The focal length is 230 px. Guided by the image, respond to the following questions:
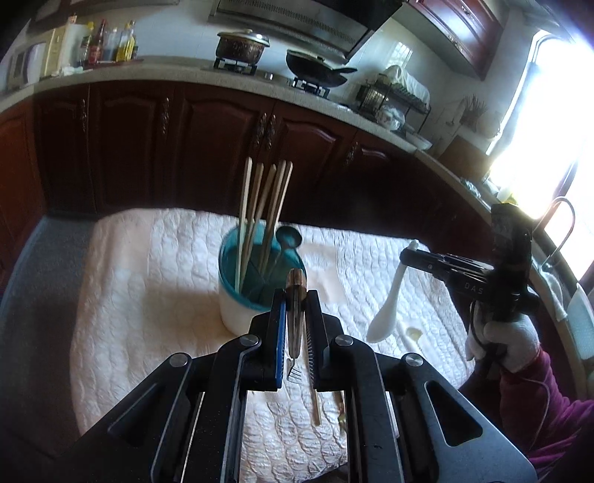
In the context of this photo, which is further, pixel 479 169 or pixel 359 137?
pixel 479 169

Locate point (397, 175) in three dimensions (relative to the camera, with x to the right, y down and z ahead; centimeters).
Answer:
(57.9, -37.9, 115.6)

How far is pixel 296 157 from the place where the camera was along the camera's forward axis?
0.974 m

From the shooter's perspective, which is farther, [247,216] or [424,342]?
[424,342]

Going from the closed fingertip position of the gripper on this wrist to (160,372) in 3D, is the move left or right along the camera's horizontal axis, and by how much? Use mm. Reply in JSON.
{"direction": "left", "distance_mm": 44}

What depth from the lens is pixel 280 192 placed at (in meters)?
0.306

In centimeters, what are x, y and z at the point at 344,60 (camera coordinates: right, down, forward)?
(31.8, -114.2, 107.1)

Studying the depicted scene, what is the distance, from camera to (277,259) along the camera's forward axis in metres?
0.338

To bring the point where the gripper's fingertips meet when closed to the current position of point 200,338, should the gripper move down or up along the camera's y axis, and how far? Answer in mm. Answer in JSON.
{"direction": "down", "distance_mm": 107}

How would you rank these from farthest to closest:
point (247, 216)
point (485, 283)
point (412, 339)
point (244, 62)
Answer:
point (244, 62) → point (412, 339) → point (247, 216) → point (485, 283)

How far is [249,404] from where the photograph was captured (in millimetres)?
250

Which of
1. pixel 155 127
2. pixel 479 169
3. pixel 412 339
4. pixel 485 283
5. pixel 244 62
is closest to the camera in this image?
pixel 485 283

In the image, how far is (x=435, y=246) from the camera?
3.037ft

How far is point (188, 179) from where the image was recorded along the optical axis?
916mm

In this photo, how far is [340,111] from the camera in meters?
0.839

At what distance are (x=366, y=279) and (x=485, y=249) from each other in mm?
629

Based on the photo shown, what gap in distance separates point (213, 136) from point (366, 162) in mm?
735

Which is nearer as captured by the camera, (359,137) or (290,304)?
(290,304)

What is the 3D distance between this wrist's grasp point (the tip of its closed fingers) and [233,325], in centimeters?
21.1

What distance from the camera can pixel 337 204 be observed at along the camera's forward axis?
1229 millimetres

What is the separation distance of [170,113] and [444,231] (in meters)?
1.263

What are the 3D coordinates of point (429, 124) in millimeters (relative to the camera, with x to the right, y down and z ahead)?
(1016, -887, 1330)

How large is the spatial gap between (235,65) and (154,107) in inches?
17.33

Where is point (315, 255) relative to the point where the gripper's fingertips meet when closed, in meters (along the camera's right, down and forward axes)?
(0.047, -0.007, 0.363)

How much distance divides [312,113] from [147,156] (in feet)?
2.360

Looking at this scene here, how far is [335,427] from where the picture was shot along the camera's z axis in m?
0.259
